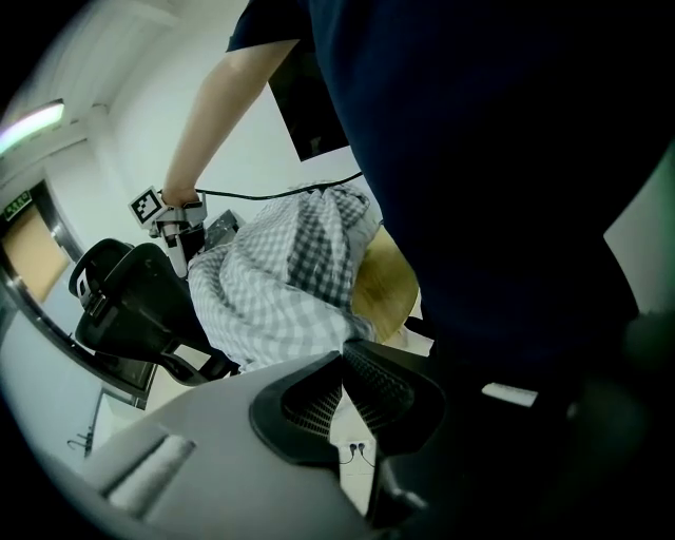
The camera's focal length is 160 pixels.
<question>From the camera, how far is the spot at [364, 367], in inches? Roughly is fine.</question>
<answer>About 3 inches from the camera.</answer>
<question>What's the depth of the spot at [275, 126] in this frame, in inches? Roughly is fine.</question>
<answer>Approximately 34 inches.</answer>
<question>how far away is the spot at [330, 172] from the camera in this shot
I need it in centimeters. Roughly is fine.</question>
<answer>It's roughly 112 centimeters from the lens.</answer>
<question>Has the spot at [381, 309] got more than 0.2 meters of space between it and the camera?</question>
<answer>Yes.</answer>
